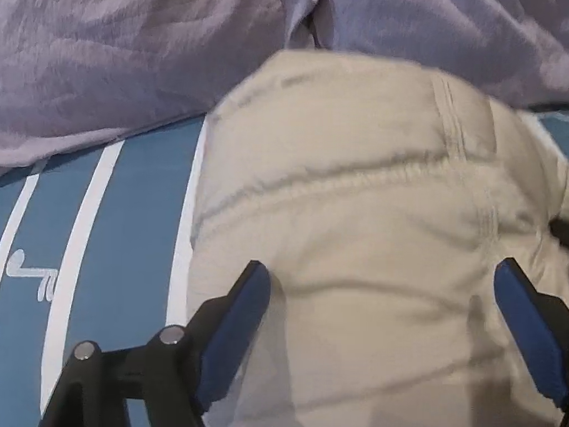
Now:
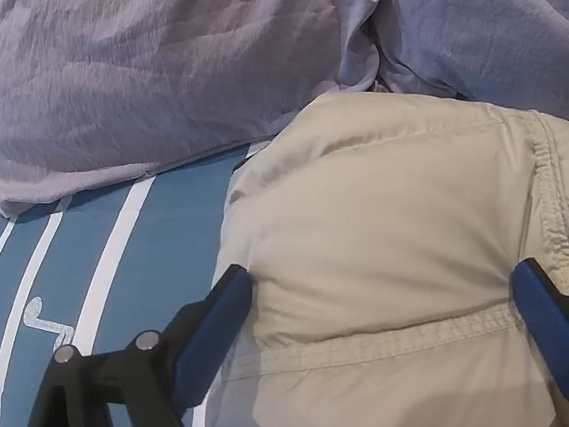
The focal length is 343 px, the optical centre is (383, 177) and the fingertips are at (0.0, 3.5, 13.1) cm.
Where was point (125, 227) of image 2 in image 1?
[101, 182]
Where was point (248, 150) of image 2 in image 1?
[205, 115]
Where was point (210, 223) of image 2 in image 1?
[175, 176]
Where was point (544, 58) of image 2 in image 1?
[449, 51]
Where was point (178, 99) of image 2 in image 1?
[152, 74]
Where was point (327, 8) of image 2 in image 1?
[276, 4]
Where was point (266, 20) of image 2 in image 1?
[228, 12]
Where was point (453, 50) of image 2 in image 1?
[374, 42]
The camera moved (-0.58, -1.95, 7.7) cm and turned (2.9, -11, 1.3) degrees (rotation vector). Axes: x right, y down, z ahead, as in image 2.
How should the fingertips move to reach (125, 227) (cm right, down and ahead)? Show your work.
Match in image 1: (101, 182)
Lens distortion: too large to triangulate
Depth: about 24.7 cm
Right of the camera: about -23.7 cm
Down from the camera: about 4.5 cm
From the fingertips = (right, down, depth) - fingertips = (-23.7, 4.5, 24.7) - (0.0, 3.5, 13.1) = (-23.7, 1.0, 11.6) cm
Between the fingers? no
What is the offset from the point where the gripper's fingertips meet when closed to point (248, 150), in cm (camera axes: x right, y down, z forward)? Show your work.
Match in image 1: (205, 115)
Lens distortion: too large to triangulate
Depth: about 31.4 cm
Right of the camera: about -13.1 cm
Down from the camera: about -2.7 cm
From the fingertips = (right, down, depth) - fingertips = (-13.1, -2.7, 31.4) - (0.0, 3.5, 13.1) = (-13.1, -6.2, 18.3) cm
Between the fingers? no
